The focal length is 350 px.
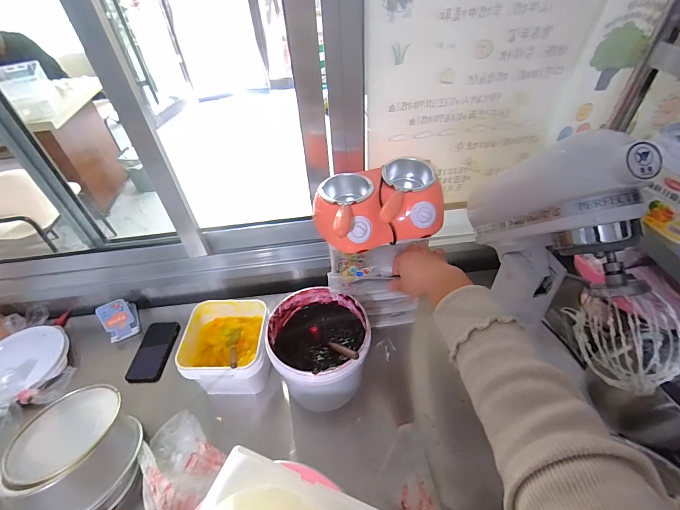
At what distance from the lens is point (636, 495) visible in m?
0.26

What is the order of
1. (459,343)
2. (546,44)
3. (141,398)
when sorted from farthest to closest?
1. (141,398)
2. (546,44)
3. (459,343)

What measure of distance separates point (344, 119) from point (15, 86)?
2.33 meters

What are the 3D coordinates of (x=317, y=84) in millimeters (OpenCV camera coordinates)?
(-42, -318, 644)

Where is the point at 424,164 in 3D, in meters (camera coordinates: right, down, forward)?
(0.158, -0.168, 0.645)

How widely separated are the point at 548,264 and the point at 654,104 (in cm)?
43.8

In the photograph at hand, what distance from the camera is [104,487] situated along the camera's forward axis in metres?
0.61

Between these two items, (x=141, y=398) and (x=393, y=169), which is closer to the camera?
(x=393, y=169)

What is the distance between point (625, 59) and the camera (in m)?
0.65

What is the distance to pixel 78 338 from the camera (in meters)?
0.88

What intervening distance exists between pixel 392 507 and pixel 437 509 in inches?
2.88

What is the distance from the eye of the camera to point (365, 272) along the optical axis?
2.138 feet

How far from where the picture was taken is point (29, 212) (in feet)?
5.56

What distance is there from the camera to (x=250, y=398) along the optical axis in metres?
0.79

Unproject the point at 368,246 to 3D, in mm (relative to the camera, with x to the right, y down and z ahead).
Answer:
(51, -16, 629)

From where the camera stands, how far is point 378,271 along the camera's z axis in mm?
662

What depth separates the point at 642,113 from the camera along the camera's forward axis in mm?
739

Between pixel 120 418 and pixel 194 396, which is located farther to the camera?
pixel 194 396

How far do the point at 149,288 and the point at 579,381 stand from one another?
105.7 centimetres

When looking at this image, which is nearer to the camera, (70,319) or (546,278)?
(546,278)

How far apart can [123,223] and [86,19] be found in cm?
211.6

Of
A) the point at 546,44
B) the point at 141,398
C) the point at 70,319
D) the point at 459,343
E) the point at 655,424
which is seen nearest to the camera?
the point at 459,343

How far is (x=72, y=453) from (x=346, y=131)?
759mm
